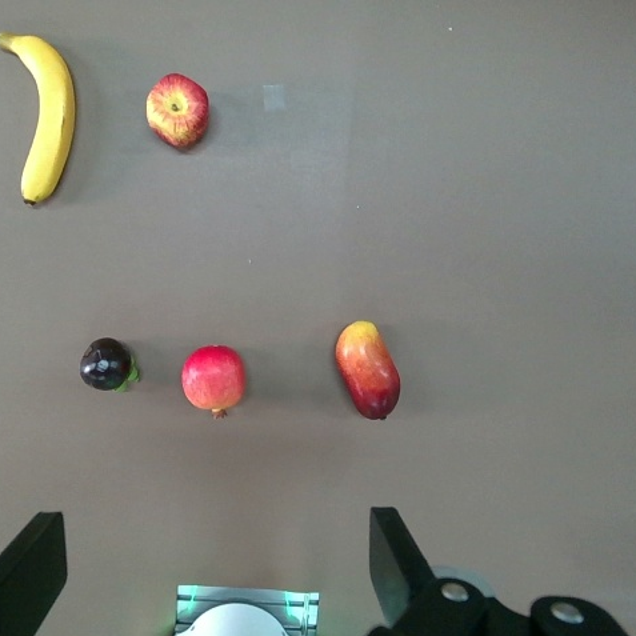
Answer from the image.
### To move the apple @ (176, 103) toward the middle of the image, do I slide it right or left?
Right.

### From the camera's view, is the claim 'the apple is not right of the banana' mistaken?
Yes.

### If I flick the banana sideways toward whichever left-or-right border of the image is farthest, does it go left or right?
Right.

